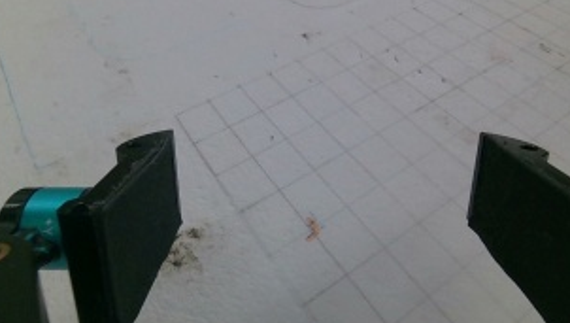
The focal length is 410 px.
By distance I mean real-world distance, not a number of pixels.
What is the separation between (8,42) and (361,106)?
23.5 centimetres

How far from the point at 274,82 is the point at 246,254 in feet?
0.346

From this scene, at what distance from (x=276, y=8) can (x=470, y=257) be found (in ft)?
0.664

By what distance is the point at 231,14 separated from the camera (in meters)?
0.278

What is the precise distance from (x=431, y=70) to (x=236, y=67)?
114mm

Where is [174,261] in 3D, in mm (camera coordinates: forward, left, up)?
(167, 44, -40)

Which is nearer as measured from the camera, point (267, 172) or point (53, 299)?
point (53, 299)

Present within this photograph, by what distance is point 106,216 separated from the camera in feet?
0.220

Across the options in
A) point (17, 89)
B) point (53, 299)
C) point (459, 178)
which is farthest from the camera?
point (17, 89)

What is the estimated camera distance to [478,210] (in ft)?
0.349

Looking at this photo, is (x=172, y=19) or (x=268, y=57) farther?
(x=172, y=19)

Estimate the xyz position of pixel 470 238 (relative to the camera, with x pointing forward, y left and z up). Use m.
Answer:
(0.170, -0.077, -0.032)

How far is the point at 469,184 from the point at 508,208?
10.2 cm

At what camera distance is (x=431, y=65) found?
23.9 cm

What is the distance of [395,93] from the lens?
0.224m

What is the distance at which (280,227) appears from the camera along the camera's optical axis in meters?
0.176

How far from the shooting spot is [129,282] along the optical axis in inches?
2.93

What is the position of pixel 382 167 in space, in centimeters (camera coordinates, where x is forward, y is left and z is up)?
(19.4, -4.6, -0.2)

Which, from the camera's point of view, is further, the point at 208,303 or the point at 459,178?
the point at 459,178

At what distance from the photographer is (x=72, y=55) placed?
25.5cm

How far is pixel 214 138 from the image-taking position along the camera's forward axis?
8.18 inches

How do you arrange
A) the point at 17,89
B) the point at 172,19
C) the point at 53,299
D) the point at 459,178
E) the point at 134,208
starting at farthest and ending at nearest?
the point at 172,19, the point at 17,89, the point at 459,178, the point at 53,299, the point at 134,208

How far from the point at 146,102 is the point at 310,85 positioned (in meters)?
0.092
